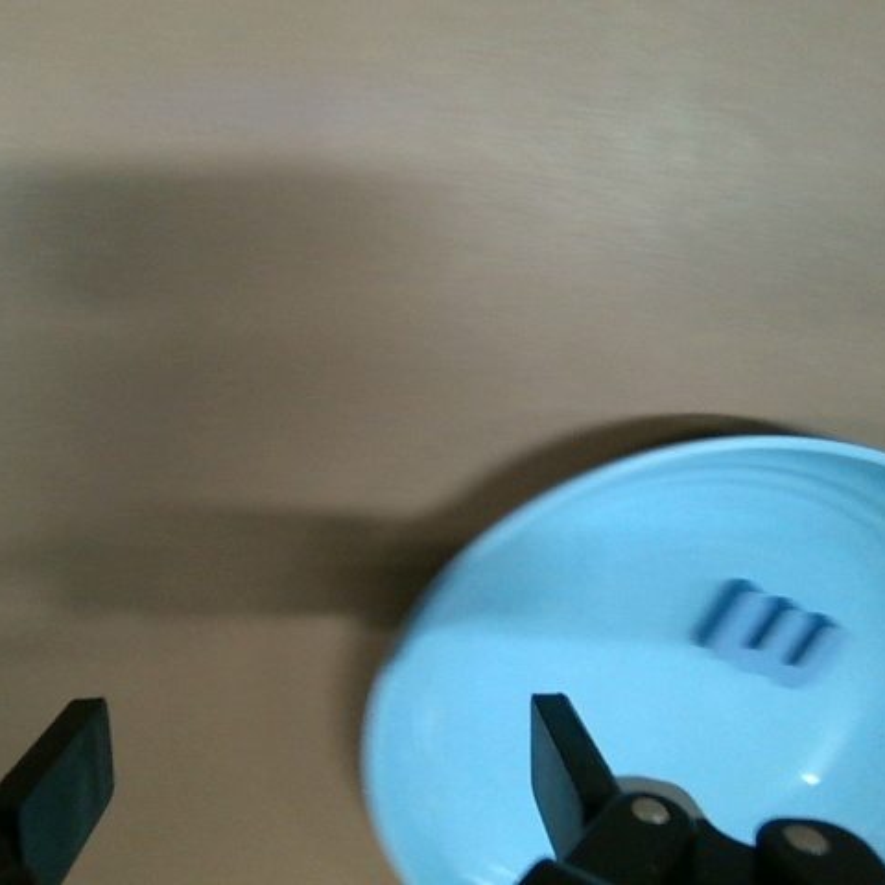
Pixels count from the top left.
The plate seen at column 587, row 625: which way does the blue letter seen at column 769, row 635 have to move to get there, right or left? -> left
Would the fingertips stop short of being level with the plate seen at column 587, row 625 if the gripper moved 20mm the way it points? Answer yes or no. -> Yes
